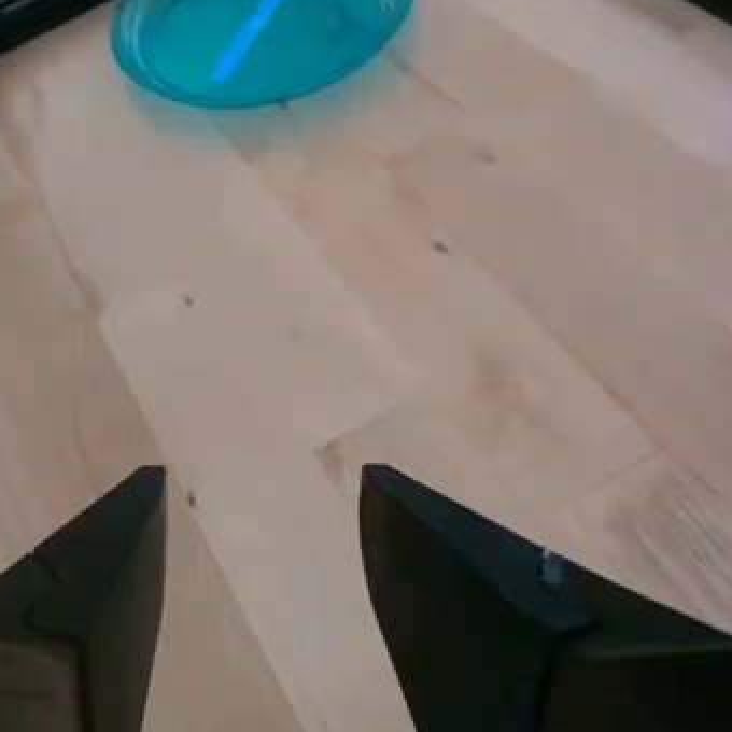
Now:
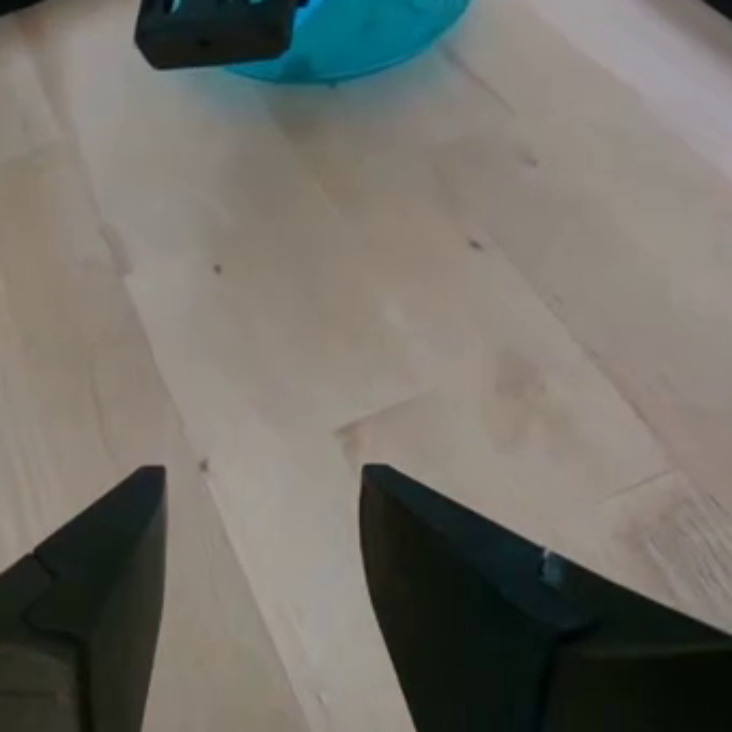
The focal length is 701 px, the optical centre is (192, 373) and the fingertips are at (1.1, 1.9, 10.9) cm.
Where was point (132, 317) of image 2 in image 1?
[108, 357]
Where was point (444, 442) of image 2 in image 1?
[427, 447]
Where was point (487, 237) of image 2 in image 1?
[451, 238]
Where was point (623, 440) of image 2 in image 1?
[604, 428]
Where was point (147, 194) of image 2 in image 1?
[114, 235]
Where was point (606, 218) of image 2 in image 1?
[569, 207]
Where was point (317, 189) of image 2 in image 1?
[279, 212]
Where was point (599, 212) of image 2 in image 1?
[562, 201]
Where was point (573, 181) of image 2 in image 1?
[533, 174]
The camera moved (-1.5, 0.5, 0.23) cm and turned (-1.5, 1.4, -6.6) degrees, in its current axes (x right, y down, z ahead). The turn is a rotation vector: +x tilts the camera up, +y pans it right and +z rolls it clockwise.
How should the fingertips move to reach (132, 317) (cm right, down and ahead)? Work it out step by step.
Match in image 1: (108, 357)
Lens distortion: small
Without the rotation = (108, 357) rotated by (1.5, -1.4, 6.6) degrees = (94, 328)
Shift in x = 94 - 132 = -38 px
Pixels from centre = 94 - 192 = -98 px
Depth = (focal length * move right - pixels from centre * move ahead) / shift = (701 * (-1.5) - (-98) * 0.23) / (-38) = (-1051.5 - (-22.54)) / (-38) = -1028.96 / (-38) = 27.1 cm
Right of the camera = (x - centre x) * depth / focal length = (132 - 192) * 27.1 / 701 = -2.3 cm
Down from the camera = (y - centre y) * depth / focal length = (317 - 373) * 27.1 / 701 = -2.2 cm
From the fingertips = (right, down, depth) - fingertips = (-2.3, -2.2, 27.1) - (1.1, 1.9, 10.9) = (-3.4, -4.1, 16.2) cm
Is that point where the fingertips would close? no
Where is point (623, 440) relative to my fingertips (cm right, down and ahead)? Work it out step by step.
Match in image 1: (604, 428)
Lens distortion: small
Without the rotation = (604, 428) rotated by (1.5, -1.4, 6.6) degrees = (572, 454)
Shift in x = 572 - 623 = -51 px
Pixels from centre = 572 - 192 = 380 px
Depth = (focal length * move right - pixels from centre * move ahead) / shift = (701 * (-1.5) - 380 * 0.23) / (-51) = (-1051.5 - 87.4) / (-51) = -1138.9 / (-51) = 22.3 cm
Right of the camera = (x - centre x) * depth / focal length = (623 - 192) * 22.3 / 701 = 13.7 cm
Down from the camera = (y - centre y) * depth / focal length = (440 - 373) * 22.3 / 701 = 2.1 cm
From the fingertips = (right, down, depth) - fingertips = (13.7, 2.1, 22.3) - (1.1, 1.9, 10.9) = (12.6, 0.2, 11.4) cm
Is that point where the fingertips would close? no
